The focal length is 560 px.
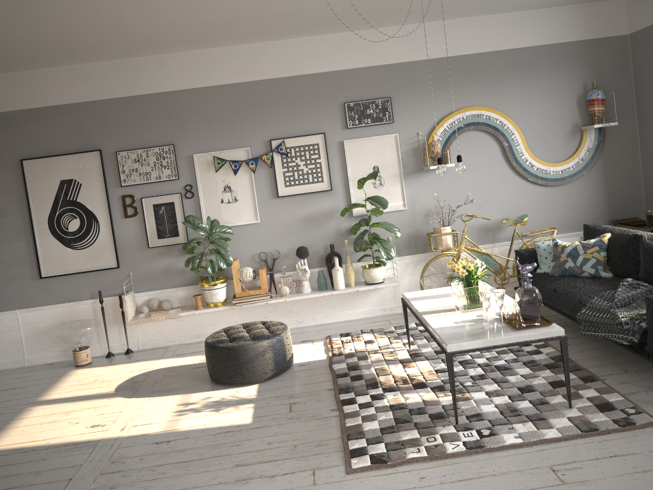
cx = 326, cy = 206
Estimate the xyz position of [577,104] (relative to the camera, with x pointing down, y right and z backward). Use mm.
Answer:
(-1083, 2679, -6023)

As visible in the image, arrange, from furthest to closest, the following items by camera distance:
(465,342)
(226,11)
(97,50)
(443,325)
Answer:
(97,50)
(226,11)
(443,325)
(465,342)

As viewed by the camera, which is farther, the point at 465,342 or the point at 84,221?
the point at 84,221

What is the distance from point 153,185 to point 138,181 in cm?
15

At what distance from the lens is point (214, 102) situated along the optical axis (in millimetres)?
5825

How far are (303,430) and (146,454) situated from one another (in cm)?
99

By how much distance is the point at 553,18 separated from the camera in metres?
5.95

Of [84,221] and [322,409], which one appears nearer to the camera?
[322,409]

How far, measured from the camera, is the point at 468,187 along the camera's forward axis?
602cm

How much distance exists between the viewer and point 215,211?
587 cm

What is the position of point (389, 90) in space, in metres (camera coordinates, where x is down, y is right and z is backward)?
(-1.22, 0.66, -5.91)

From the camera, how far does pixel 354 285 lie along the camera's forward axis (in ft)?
19.2

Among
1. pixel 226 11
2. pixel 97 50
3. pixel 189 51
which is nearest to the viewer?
pixel 226 11

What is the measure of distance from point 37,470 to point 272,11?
3.76 metres

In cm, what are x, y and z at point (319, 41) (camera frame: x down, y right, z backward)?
(-171, -7, -584)

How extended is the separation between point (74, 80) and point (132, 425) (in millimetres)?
3530

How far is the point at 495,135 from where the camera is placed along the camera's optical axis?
19.5ft

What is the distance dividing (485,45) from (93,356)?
17.2 feet

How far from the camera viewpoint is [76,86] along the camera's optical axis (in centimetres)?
574

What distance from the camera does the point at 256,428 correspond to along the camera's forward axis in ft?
12.2

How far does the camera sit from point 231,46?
5799 millimetres

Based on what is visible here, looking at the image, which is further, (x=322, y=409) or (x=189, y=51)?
(x=189, y=51)

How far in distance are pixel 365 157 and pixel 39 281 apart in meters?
3.62
